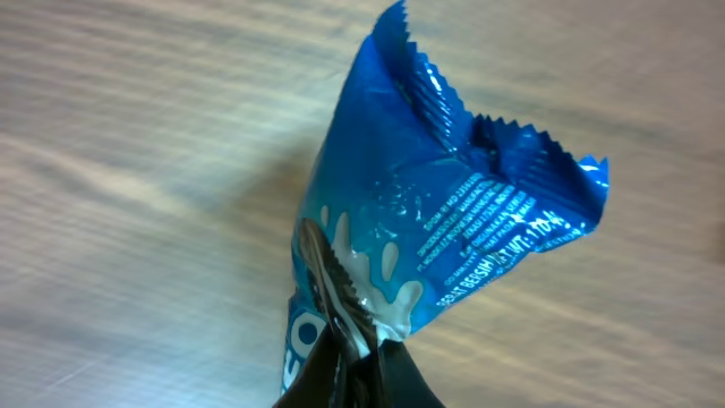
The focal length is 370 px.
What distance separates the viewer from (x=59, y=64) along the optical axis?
6.40 inches

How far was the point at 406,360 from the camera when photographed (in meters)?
0.069

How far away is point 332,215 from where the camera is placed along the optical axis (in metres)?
0.080

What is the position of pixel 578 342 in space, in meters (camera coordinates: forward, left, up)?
(0.214, -0.129, -0.082)

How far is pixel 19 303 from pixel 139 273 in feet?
0.164

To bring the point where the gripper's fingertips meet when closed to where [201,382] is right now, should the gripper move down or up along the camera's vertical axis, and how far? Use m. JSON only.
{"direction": "down", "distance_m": 0.052}

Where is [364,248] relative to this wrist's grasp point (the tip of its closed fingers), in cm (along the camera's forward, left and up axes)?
(-2.2, -0.1, 2.6)

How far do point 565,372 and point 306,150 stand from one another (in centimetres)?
19.5

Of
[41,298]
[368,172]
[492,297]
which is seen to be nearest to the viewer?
[368,172]

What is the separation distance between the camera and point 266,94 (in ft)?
0.589

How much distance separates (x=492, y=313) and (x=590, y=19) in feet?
0.591

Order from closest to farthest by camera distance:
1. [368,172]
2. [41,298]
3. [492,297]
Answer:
[368,172], [41,298], [492,297]

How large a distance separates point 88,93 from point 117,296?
93 mm

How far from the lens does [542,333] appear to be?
0.209 meters

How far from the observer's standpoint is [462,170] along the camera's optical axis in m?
0.069

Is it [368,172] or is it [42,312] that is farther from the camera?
[42,312]

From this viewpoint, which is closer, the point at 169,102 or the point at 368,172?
the point at 368,172

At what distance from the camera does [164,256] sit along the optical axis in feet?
0.563

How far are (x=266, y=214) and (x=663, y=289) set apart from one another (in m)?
0.242

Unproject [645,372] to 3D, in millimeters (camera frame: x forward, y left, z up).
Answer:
(223, -175, -104)

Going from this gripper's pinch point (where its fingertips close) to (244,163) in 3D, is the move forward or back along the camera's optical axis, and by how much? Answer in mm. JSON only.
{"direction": "forward", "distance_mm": 83}

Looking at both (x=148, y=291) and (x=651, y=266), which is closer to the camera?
(x=148, y=291)

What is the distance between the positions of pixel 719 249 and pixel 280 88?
0.942 feet

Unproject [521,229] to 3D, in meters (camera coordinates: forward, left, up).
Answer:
(0.066, -0.029, -0.005)

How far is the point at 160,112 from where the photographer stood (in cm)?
17.1

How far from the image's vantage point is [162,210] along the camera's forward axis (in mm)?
171

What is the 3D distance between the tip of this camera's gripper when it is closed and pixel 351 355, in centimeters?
2.6
